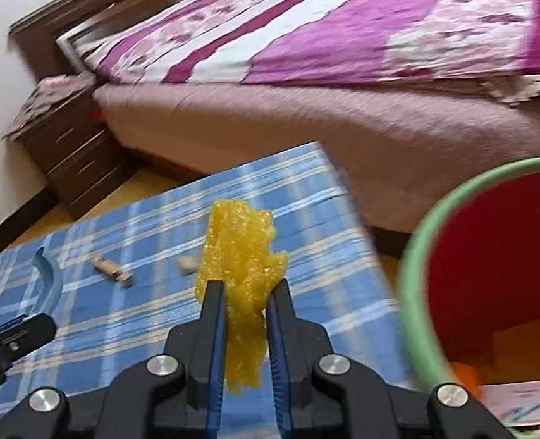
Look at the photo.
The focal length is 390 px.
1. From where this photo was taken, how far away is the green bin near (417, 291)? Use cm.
23.3
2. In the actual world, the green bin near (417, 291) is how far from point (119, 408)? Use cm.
20.9
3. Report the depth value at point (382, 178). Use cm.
76.2
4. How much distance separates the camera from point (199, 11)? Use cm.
184.5
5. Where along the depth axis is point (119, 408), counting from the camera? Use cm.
6.3
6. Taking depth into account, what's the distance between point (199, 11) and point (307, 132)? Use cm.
144.8
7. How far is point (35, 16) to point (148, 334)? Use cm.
200.5
